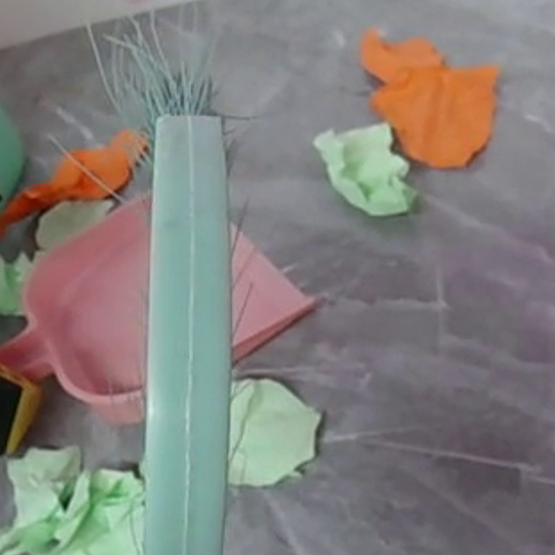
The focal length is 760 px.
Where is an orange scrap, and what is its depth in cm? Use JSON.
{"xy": [93, 172], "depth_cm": 50.2}
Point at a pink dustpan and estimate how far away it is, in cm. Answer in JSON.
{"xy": [82, 295], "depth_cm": 44.6}
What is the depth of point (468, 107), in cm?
37.9
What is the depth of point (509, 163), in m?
0.364
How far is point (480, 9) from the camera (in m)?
0.443
